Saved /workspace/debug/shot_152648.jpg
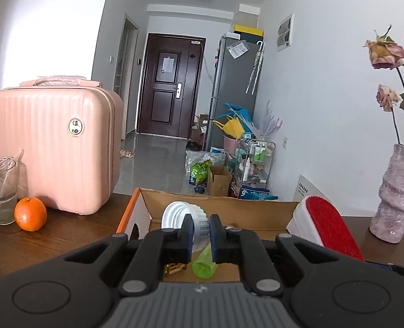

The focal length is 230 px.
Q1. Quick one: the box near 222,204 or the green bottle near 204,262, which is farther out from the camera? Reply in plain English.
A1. Of the pair the green bottle near 204,262 and the box near 222,204, the one farther out is the box.

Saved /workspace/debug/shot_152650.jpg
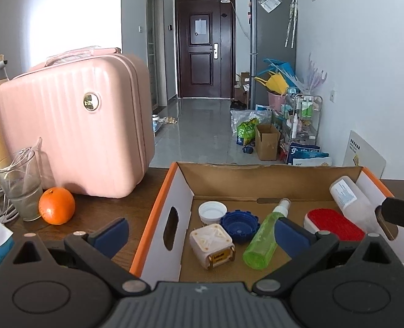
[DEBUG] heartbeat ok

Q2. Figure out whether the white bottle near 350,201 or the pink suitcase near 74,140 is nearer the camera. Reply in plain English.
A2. When the pink suitcase near 74,140 and the white bottle near 350,201 are compared by distance to the camera, the closer is the white bottle.

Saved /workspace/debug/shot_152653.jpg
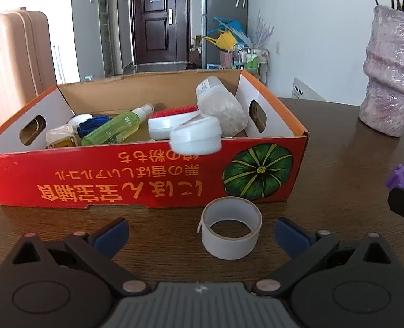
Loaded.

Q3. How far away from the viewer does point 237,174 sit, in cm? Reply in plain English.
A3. As far as I can tell, point 237,174 is 17.9 centimeters from the camera.

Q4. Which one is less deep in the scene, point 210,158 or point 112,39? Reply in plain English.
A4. Of point 112,39 and point 210,158, the one nearer the lens is point 210,158.

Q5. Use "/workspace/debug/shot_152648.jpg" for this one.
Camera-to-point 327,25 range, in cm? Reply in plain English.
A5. The camera depth at point 327,25 is 113.5 centimeters.

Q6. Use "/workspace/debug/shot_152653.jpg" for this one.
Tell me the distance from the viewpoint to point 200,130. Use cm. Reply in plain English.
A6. Point 200,130 sits 10.4 centimeters from the camera.

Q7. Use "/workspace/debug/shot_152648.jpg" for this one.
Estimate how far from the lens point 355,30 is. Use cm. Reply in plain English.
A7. Point 355,30 is at a depth of 85.6 centimeters.

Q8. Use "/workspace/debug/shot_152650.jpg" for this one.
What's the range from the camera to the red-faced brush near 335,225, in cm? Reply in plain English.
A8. As far as I can tell, the red-faced brush near 335,225 is 24.3 centimeters from the camera.

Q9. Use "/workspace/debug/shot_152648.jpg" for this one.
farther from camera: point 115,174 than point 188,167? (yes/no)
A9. No.

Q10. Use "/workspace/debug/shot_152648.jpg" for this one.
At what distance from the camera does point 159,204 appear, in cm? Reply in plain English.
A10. Point 159,204 sits 41.6 centimeters from the camera.

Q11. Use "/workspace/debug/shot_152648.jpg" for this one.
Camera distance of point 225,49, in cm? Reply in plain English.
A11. Relative to the camera, point 225,49 sits at a depth of 265.9 centimeters.

